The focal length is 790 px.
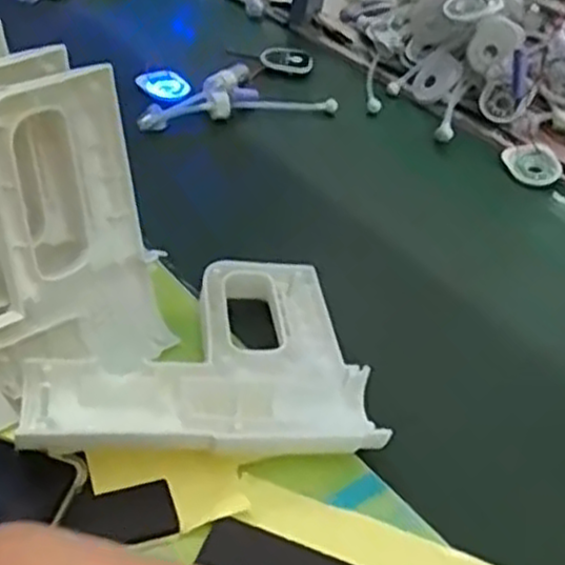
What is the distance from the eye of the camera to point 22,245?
1.436 ft

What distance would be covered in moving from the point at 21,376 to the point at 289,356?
162 mm

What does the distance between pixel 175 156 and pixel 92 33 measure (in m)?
0.385

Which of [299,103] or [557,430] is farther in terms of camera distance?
[299,103]

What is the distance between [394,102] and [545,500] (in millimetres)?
435

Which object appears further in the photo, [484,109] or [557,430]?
[484,109]

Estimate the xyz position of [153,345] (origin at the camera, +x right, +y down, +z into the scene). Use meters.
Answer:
(-0.082, 0.040, 0.496)

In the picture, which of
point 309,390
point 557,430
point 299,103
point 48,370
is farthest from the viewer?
point 299,103

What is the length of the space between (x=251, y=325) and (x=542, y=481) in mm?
358

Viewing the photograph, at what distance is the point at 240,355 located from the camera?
475mm

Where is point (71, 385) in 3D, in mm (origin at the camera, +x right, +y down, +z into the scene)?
(-122, 59, 446)

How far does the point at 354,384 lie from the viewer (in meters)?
0.488

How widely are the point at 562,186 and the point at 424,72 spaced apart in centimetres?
20.5

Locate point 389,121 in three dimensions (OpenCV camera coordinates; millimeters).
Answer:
(113, -170, 844)

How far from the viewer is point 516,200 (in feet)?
2.557

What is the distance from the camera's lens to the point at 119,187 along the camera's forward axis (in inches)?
18.50

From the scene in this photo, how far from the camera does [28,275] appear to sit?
44.2 centimetres

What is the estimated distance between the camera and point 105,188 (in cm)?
46.8

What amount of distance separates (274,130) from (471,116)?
0.209 metres

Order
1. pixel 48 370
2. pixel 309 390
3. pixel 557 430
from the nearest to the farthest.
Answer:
pixel 48 370 < pixel 309 390 < pixel 557 430

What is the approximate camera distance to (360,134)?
82.9cm

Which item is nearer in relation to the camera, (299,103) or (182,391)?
(182,391)

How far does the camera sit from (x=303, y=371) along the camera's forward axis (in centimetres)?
48.6
